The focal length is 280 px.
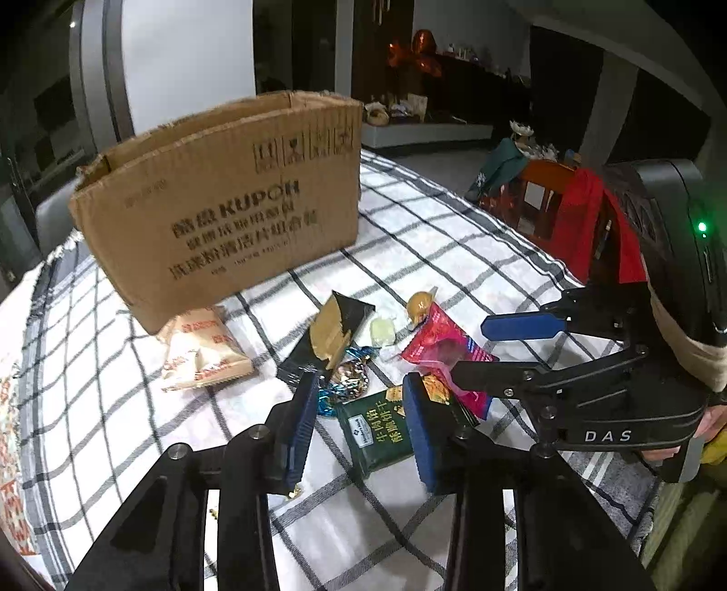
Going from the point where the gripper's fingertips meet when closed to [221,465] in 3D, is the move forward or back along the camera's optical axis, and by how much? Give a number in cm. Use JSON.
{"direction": "back", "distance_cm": 6.4}

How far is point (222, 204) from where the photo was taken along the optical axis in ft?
0.57

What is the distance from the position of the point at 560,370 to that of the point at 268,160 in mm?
216

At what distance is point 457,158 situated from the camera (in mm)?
2475

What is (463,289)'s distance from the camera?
10.19 inches

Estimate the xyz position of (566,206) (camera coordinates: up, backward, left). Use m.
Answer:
(0.215, -0.438, -0.431)

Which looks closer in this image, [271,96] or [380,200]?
[271,96]

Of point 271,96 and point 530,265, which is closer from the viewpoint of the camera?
point 271,96

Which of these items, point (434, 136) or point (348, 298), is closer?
point (348, 298)

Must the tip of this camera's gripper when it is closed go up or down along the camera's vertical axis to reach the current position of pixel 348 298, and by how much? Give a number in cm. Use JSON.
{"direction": "up", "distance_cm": 4.4}

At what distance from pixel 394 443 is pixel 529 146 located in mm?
2285

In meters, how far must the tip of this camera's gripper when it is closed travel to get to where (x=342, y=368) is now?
0.06

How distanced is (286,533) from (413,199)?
397 mm

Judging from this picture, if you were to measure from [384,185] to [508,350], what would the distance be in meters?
0.30

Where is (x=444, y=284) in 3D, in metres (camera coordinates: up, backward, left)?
(0.024, -0.262, -0.082)

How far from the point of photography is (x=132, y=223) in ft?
0.44

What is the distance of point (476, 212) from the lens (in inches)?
14.02

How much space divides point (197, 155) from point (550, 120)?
4.58 metres

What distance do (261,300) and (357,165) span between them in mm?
147

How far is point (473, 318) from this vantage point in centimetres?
23.6

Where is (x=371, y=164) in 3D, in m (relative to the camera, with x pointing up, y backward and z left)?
(0.259, -0.452, -0.020)

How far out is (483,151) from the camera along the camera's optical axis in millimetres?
2800

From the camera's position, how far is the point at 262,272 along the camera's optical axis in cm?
24.4

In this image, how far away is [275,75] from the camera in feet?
7.68

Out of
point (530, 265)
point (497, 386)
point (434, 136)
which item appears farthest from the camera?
point (434, 136)

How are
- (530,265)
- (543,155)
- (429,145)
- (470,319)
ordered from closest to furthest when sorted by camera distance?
(470,319) → (530,265) → (543,155) → (429,145)

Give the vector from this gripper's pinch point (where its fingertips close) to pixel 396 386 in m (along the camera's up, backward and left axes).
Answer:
(-0.018, -0.054, -0.025)
